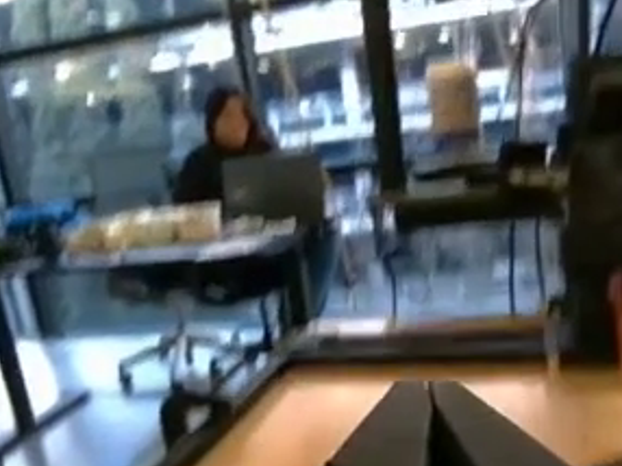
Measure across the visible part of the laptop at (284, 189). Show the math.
Physical span ≈ 34.4 cm
Edges: (225, 194), (323, 187)
Span in pixels = √((323 − 225)² + (194 − 187)²) = 98 px
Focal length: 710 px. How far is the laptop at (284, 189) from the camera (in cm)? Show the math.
Distance from the camera = focal length × physical span ÷ span in pixels = 710 × 34.4 ÷ 98 = 249.2 cm
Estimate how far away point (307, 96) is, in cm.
343.6
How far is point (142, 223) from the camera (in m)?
2.438
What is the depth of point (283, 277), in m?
2.485
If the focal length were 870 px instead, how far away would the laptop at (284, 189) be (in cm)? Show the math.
Distance from the camera = focal length × physical span ÷ span in pixels = 870 × 34.4 ÷ 98 = 305.4 cm
